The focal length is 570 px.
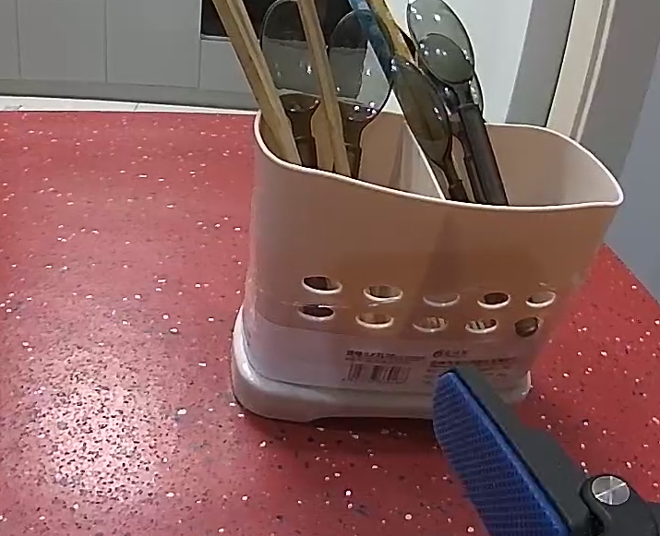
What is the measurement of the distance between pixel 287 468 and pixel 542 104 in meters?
0.57

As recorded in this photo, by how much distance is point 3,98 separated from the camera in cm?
181.7

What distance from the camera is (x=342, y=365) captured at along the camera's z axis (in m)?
0.25

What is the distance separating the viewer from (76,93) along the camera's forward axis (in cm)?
188.9

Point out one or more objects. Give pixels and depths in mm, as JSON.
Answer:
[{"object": "red speckled table", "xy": [24, 275], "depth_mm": 313}, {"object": "beige two-compartment utensil holder", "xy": [421, 275], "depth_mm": 221}]

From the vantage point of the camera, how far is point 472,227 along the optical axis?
206 mm

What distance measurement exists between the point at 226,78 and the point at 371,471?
1.89m

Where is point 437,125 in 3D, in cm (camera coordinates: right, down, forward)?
(5.1, -6.3, 25.3)

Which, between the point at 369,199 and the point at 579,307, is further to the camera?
the point at 579,307

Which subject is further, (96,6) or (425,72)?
(96,6)

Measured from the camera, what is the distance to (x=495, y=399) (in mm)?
107

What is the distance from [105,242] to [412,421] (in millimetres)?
226

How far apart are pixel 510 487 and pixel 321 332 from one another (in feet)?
0.50

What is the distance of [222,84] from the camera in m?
1.95

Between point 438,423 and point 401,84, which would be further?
point 401,84

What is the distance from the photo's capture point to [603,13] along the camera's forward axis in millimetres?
457

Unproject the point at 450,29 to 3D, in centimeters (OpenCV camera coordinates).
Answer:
(6.4, -11.3, 25.8)

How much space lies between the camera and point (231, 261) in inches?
14.38
